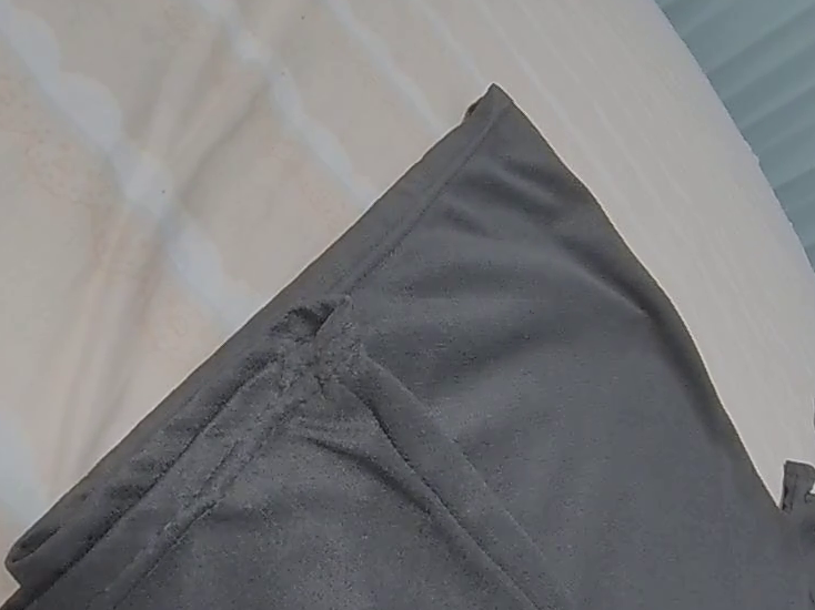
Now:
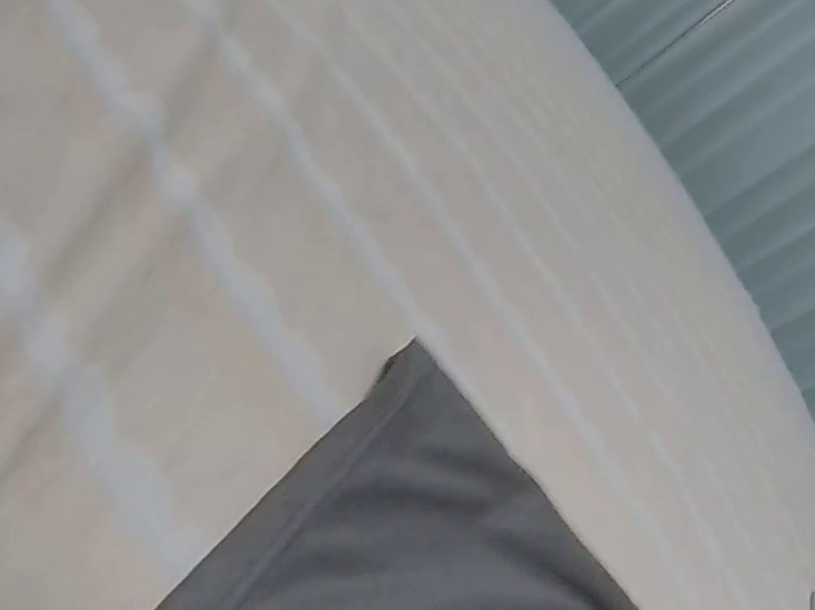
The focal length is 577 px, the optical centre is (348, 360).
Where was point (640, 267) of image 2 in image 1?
[650, 92]
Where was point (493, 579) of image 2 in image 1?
[570, 265]
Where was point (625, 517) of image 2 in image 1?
[657, 267]
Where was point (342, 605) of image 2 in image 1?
[473, 251]
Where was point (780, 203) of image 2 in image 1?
[778, 62]
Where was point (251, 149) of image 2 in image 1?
out of view
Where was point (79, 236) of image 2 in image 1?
out of view
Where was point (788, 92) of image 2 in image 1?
out of view
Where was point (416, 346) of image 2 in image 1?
[495, 89]
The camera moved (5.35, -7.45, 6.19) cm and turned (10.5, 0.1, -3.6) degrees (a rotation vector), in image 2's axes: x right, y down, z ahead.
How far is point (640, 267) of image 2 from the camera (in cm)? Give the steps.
In image 1: (650, 92)
Lens distortion: too large to triangulate
Estimated depth ≈ 53.9 cm
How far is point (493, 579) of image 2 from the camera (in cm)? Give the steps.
In image 1: (570, 265)
Lens distortion: too large to triangulate
Estimated depth ≈ 21.2 cm
